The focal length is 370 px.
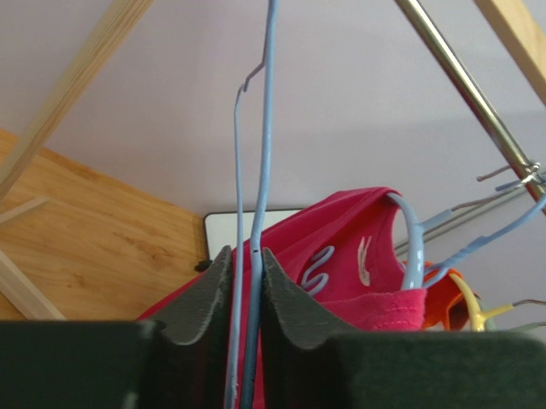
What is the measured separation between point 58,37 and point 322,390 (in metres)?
0.61

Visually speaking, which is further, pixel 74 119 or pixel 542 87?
pixel 74 119

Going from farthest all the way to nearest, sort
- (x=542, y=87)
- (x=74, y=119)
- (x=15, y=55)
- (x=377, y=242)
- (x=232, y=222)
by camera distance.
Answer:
1. (x=232, y=222)
2. (x=74, y=119)
3. (x=15, y=55)
4. (x=377, y=242)
5. (x=542, y=87)

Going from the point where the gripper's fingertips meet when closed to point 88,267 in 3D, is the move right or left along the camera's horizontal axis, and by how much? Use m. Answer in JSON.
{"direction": "left", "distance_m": 0.294}

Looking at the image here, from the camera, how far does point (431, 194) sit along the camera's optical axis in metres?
0.97

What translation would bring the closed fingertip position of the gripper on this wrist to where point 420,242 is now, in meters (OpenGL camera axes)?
(0.105, -0.004, -0.093)

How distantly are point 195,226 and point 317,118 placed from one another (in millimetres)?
366

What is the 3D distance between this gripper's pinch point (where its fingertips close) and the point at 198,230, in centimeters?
71.7

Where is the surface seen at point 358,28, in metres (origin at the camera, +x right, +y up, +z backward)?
(0.132, 0.273, -0.583)

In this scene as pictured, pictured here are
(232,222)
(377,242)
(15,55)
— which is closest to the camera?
(377,242)

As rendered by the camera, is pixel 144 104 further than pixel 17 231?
Yes

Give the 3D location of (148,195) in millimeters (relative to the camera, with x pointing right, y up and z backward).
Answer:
(-270, 19, -783)

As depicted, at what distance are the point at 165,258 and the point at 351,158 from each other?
44.7cm

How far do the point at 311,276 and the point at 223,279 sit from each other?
24.0 centimetres

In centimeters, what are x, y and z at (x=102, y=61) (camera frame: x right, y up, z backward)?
(-14.3, 12.0, -29.9)

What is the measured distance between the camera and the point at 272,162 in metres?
0.78

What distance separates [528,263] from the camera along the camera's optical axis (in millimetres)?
927

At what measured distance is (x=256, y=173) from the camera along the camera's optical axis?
0.79m

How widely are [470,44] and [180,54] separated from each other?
48.2cm

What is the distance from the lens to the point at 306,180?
2.776 feet

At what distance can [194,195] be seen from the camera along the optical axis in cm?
81.8

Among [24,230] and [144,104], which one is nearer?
[24,230]

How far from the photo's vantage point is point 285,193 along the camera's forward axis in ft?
2.86

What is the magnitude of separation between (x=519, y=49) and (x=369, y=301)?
159 millimetres

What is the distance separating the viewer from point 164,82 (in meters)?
0.59

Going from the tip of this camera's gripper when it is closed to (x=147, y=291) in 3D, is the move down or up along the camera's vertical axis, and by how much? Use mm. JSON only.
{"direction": "down", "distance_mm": 137}

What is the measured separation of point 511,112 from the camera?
790 millimetres
